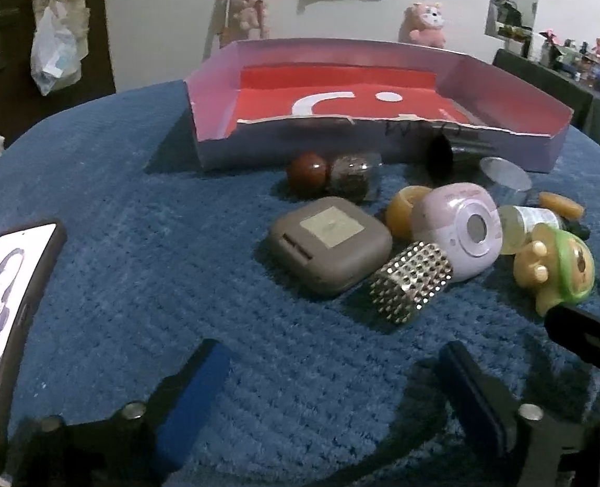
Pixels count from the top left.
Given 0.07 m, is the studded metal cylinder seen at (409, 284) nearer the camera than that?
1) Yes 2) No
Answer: 2
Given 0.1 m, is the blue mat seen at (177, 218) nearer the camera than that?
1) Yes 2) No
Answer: 2
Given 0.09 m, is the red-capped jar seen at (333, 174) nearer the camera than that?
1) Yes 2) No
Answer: 2
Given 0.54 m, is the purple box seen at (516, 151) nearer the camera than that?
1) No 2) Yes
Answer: 2
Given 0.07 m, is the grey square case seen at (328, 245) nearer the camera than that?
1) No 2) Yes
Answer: 1
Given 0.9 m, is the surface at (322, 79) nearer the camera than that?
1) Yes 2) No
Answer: 1
